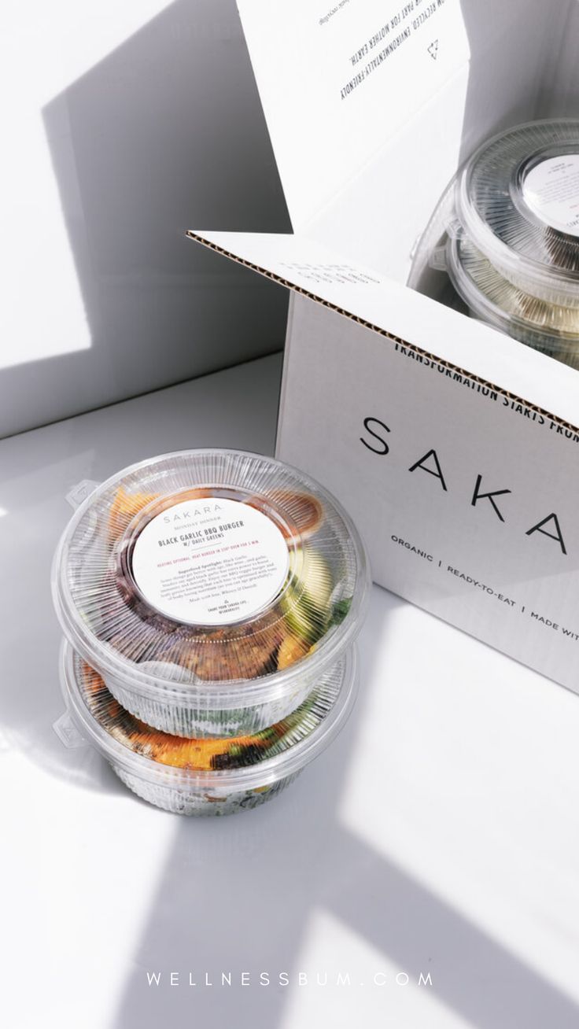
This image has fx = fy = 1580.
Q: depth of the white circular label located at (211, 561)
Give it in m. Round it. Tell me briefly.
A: I'd say 0.89 m.
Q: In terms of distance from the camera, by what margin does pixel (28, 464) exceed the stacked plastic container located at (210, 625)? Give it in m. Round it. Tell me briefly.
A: Just about 0.25 m.
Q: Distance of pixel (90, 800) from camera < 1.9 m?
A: yes
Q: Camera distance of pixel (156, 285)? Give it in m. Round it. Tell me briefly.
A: Maybe 1.11 m.
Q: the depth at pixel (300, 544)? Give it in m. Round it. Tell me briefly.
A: About 0.91 m from the camera.
